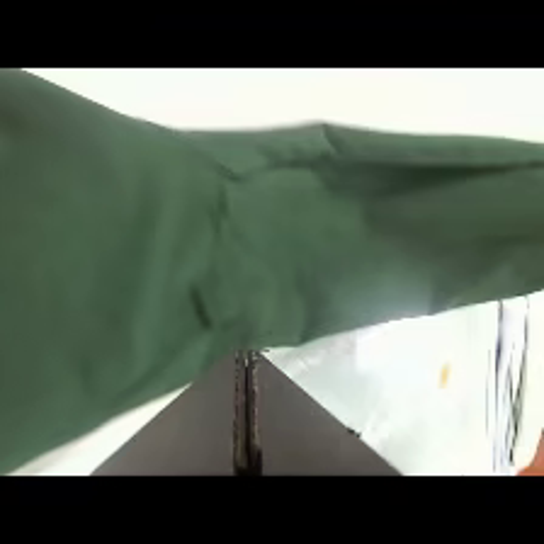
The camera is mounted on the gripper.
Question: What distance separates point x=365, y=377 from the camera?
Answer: 55.8 centimeters

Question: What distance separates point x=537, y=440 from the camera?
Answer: 104.9 centimeters

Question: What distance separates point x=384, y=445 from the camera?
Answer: 60.7 centimeters

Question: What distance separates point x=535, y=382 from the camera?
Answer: 100.4 centimeters

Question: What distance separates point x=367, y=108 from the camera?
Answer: 50.5 centimeters

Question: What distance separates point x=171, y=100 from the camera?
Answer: 33.1 centimeters

